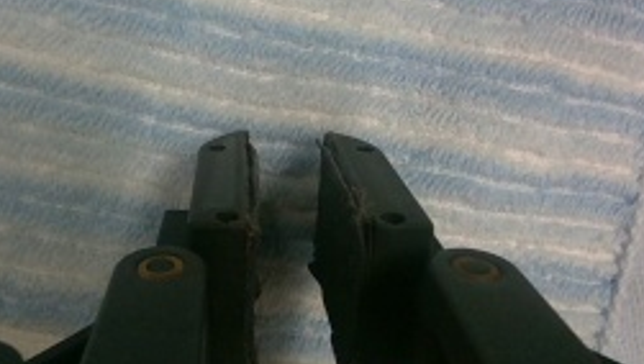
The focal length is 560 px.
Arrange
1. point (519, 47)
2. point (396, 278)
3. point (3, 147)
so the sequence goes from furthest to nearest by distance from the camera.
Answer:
point (519, 47)
point (3, 147)
point (396, 278)

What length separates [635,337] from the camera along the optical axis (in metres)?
0.158

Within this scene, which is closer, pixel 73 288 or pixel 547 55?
pixel 73 288

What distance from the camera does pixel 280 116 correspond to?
4.85 inches

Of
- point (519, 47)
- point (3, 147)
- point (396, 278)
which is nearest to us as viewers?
point (396, 278)

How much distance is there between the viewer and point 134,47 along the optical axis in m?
0.112

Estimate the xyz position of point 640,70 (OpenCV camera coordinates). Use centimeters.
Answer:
(7.5, -2.7, 14.6)

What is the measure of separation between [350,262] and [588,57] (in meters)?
0.091

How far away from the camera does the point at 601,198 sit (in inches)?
5.86

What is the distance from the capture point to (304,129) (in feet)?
0.410

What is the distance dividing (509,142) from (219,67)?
2.78 inches

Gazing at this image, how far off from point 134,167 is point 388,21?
6.5 centimetres

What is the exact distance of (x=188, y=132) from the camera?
0.388 ft

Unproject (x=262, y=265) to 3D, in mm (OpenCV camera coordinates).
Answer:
(-12, 17, 112)

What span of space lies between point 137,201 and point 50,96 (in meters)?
0.029

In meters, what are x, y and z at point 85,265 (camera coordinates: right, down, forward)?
(-0.052, 0.018, 0.116)

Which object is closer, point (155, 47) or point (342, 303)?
point (342, 303)

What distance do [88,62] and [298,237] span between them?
5.7cm

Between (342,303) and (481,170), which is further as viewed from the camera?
(481,170)

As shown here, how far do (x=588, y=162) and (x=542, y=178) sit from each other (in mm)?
13

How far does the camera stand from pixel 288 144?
0.398ft

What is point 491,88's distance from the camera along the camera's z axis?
0.136 m

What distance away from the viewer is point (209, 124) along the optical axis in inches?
4.70
